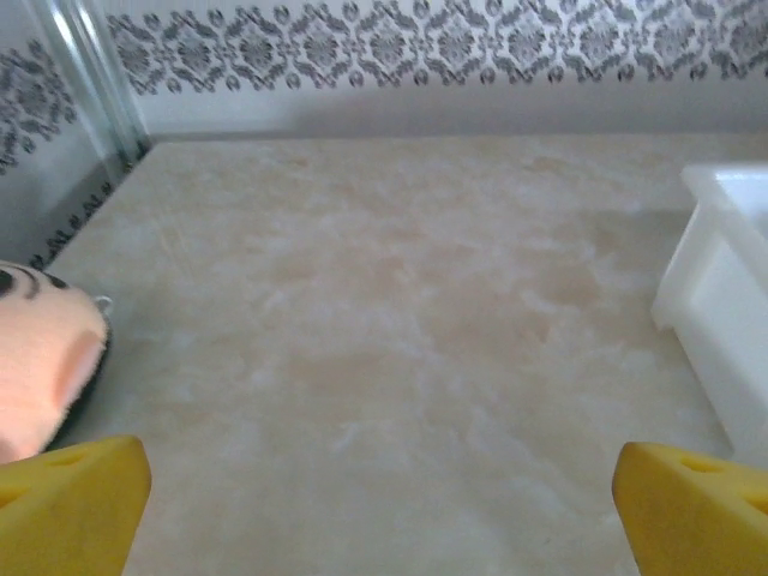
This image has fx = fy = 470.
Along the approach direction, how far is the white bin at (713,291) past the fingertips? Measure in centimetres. about 11.3 cm
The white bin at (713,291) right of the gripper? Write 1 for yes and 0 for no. 1
